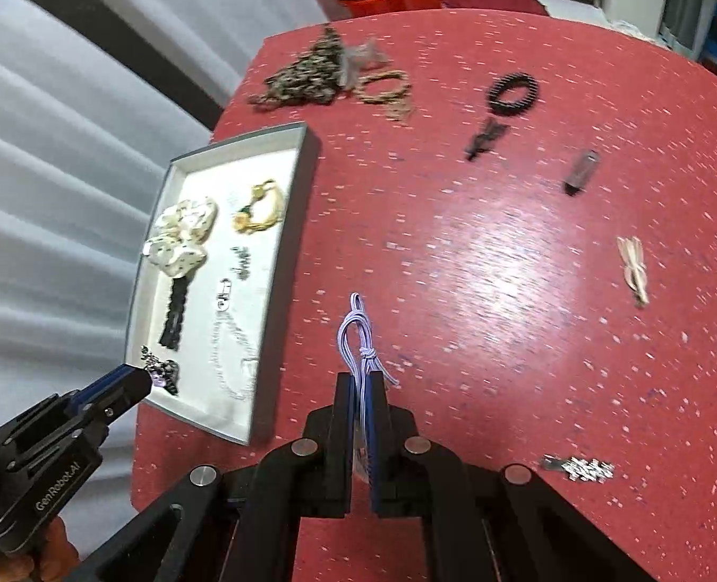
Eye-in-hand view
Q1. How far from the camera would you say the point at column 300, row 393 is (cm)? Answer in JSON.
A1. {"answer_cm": 25.8}

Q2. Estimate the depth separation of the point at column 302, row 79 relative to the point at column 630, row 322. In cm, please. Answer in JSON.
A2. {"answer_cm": 12.3}

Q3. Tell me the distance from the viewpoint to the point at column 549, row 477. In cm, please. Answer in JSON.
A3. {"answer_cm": 17.8}

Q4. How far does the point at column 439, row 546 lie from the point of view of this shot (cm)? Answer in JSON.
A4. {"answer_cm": 4.2}

